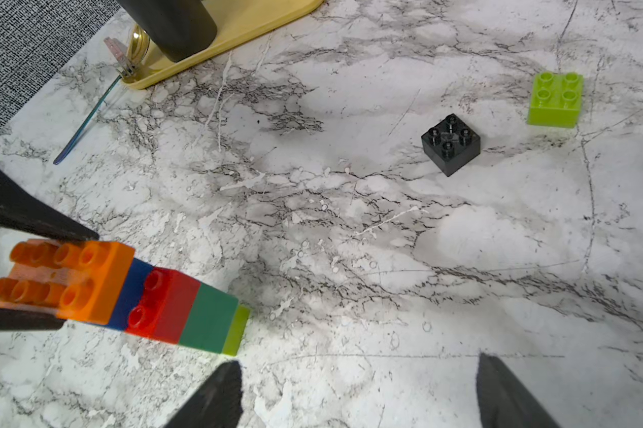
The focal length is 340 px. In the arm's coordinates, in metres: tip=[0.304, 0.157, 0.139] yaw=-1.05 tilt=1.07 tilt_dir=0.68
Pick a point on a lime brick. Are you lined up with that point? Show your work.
Lime brick: pixel (556, 91)
Spot straight below the gripper: (421, 409)
Gap right in the image ≈ 0.120 m
Gap up in the image ≈ 0.185 m
Image right, in the arm's axes = (cos(yaw), sin(yaw)) = (cos(-1.05), sin(-1.05)) = (0.498, -0.867)
Image up, in the arm's axes = (-sin(yaw), cos(yaw)) = (0.867, 0.498)
Move = gap right · image right + gap up · image up = 0.120 · (0.498, -0.867) + 0.185 · (0.867, 0.498) = (0.220, -0.012) m
Goal = tip + move = (0.304, 0.157) + (0.220, -0.012) = (0.524, 0.145) m
Distance to move = √(0.220² + (-0.012)²) = 0.220 m
Lined up (within 0.02 m)? 0.220 ≥ 0.02, so no
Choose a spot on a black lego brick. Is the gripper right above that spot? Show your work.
Black lego brick: pixel (451, 142)
Spot straight below the gripper: (421, 409)
Gap right in the image ≈ 0.041 m
Gap up in the image ≈ 0.158 m
Image right, in the arm's axes = (cos(yaw), sin(yaw)) = (cos(-1.05), sin(-1.05)) = (0.498, -0.867)
Image up, in the arm's axes = (-sin(yaw), cos(yaw)) = (0.867, 0.498)
Move = gap right · image right + gap up · image up = 0.041 · (0.498, -0.867) + 0.158 · (0.867, 0.498) = (0.157, 0.043) m
Goal = tip + move = (0.304, 0.157) + (0.157, 0.043) = (0.461, 0.200) m
Distance to move = √(0.157² + 0.043²) = 0.163 m
Lined up (within 0.02 m)? 0.163 ≥ 0.02, so no
